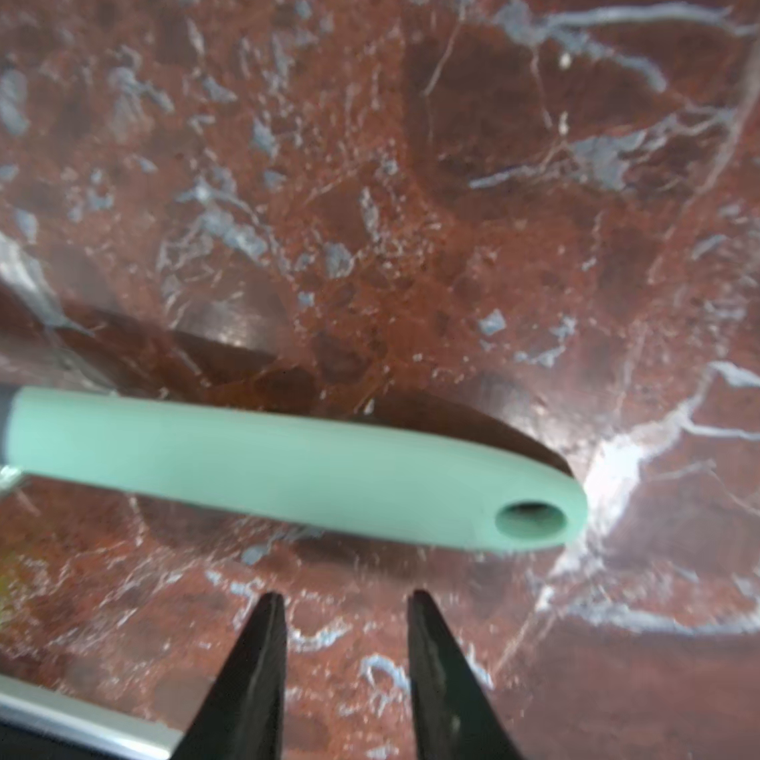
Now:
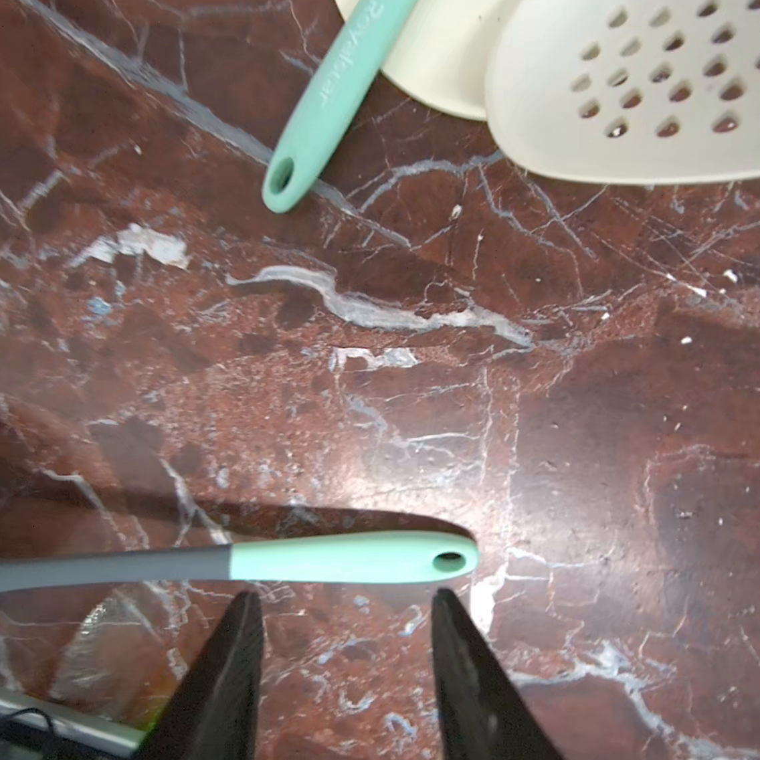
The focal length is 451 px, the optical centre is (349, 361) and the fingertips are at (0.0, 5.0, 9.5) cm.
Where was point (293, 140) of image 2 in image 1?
out of view
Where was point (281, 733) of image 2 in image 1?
[165, 669]
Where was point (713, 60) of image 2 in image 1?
out of view
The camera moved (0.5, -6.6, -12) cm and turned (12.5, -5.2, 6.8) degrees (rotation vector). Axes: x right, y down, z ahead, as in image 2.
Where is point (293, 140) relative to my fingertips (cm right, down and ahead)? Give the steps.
Same point in image 1: out of view, so can't triangulate
Estimated depth ~ 16.3 cm
Right of the camera ~ -2.0 cm
Down from the camera ~ -7.5 cm
From the fingertips = (right, down, depth) - fingertips = (-2.0, -7.5, 16.3) - (0.0, 5.0, 9.5) = (-2.0, -12.5, 6.8) cm
Would closing now pinch that exact spot? no
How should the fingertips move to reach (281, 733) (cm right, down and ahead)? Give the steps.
Same point in image 1: (165, 669)
Lens distortion: small, but non-square pixels can throw off triangulation
Estimated depth ~ 22.5 cm
Right of the camera ~ -3.4 cm
Down from the camera ~ 17.4 cm
From the fingertips = (right, down, depth) - fingertips = (-3.4, 17.4, 22.5) - (0.0, 5.0, 9.5) = (-3.4, 12.4, 13.0) cm
Would closing now pinch that exact spot? no
